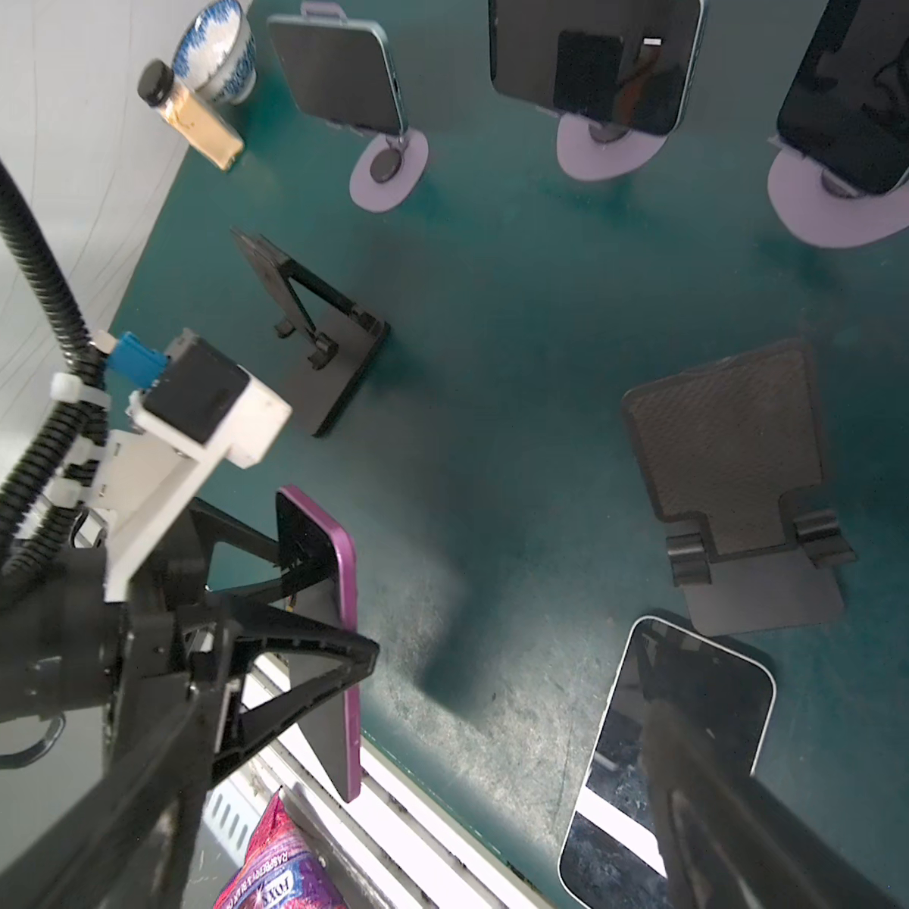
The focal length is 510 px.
If the gripper stays where it is, which is farther from its fingertips, the black stand at pixel 348,335 or the candy bag at pixel 282,879? Answer in JSON. -> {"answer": "black stand"}
Look at the purple-edged phone at pixel 317,541. Is the black stand at pixel 348,335 farther from the camera than that, or closer? Answer in JSON. -> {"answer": "farther"}
The black stand at pixel 348,335 remains still. In the picture, must the purple-edged phone at pixel 317,541 travel down or up to get to it? Answer in JSON. -> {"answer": "up"}
gripper needs to line up with the purple-edged phone at pixel 317,541. which way should it move sideways, left or right? Answer in JSON. -> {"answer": "left"}
